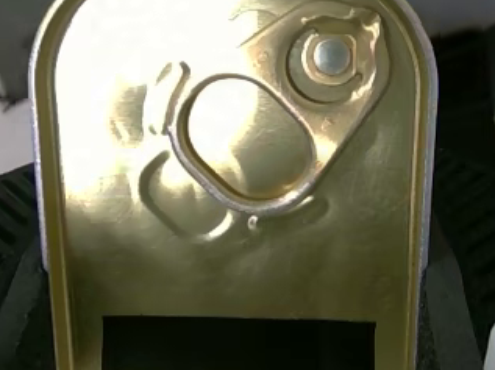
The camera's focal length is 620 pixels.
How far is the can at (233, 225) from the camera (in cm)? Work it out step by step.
True size ≈ 5.3 cm
Opposite edges: (42, 225), (427, 225)
Apparent size = 427 − 42 = 385 px
Depth = focal length × true size ÷ apparent size = 620 × 5.3 ÷ 385 = 8.5 cm
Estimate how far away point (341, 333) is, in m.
0.086
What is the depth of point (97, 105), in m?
0.083
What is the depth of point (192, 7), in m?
0.081
